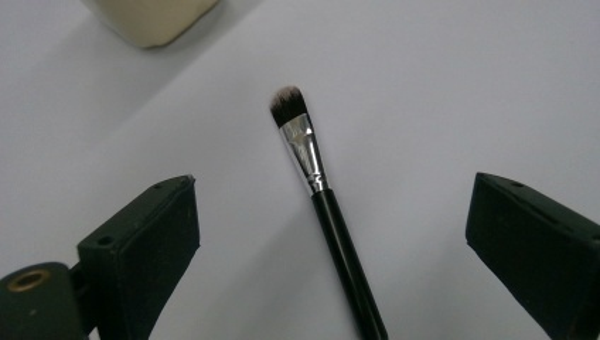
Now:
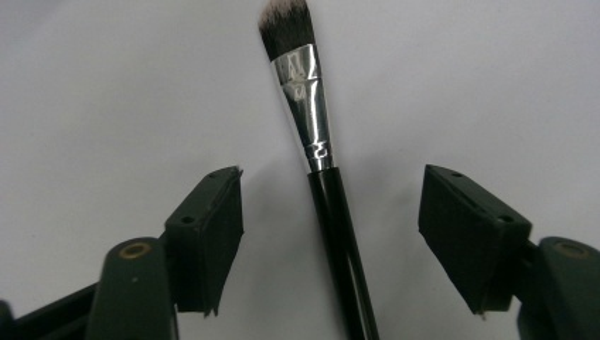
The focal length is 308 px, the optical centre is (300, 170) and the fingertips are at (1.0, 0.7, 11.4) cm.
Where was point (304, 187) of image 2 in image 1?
[309, 207]
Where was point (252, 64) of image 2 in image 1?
[266, 132]
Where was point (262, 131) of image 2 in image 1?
[275, 172]
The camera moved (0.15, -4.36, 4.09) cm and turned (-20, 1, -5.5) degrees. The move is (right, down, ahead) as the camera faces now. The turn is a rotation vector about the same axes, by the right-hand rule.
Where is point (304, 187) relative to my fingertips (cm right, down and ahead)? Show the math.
Match in image 1: (309, 207)
Lens distortion: small
Corrected for the turn = (309, 207) rotated by (20, -1, 5.5) degrees = (305, 99)
Disparity in y = 99 - 187 = -88 px
Pixels from centre = 99 - 170 = -71 px
Depth = (focal length * move down - pixels from centre * move ahead) / disparity = (308 * (-4.36) - (-71) * 4.09) / (-88) = (-1342.88 - (-290.39)) / (-88) = -1052.49 / (-88) = 12.0 cm
Right of the camera = (x - centre x) * depth / focal length = (304 - 300) * 12.0 / 308 = 0.2 cm
Down from the camera = (y - centre y) * depth / focal length = (187 - 170) * 12.0 / 308 = 0.7 cm
From the fingertips = (right, down, depth) - fingertips = (0.2, 0.7, 12.0) - (1.0, 0.7, 11.4) = (-0.8, 0.0, 0.6) cm
Between the fingers? maybe
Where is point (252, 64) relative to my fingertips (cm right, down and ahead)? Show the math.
Match in image 1: (266, 132)
Lens distortion: small
Corrected for the turn = (266, 132) rotated by (20, -1, 5.5) degrees = (266, 9)
Disparity in y = 9 - 64 = -55 px
Pixels from centre = 9 - 170 = -161 px
Depth = (focal length * move down - pixels from centre * move ahead) / disparity = (308 * (-4.36) - (-161) * 4.09) / (-55) = (-1342.88 - (-658.49)) / (-55) = -684.39 / (-55) = 12.4 cm
Right of the camera = (x - centre x) * depth / focal length = (252 - 300) * 12.4 / 308 = -1.9 cm
Down from the camera = (y - centre y) * depth / focal length = (64 - 170) * 12.4 / 308 = -4.3 cm
From the fingertips = (right, down, depth) - fingertips = (-1.9, -4.3, 12.4) - (1.0, 0.7, 11.4) = (-2.9, -5.0, 1.0) cm
Between the fingers? no
